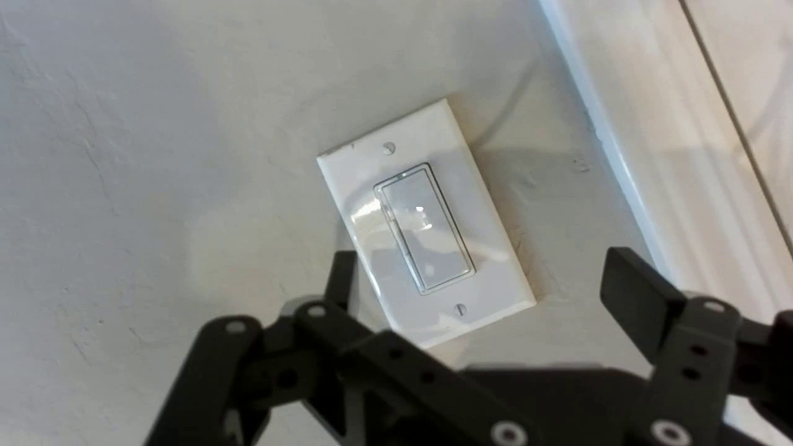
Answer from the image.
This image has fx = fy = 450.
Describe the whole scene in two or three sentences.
A white switch with a rocker and a screwed-on cover plate is mounted on a pale grey wall, appearing tilted in the view. White trim runs along the right side of the photo. Black gripper parts reach in from the bottom edge.
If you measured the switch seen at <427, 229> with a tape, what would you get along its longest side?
6.5 centimeters.
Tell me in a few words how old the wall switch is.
Can't tell from the photo.
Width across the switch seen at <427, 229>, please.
3.3 centimeters.
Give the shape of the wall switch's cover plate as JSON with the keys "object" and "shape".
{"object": "switch cover plate", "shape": "rectangle"}
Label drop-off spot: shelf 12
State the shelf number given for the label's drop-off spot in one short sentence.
The label's drop-off spot is shelf 12.
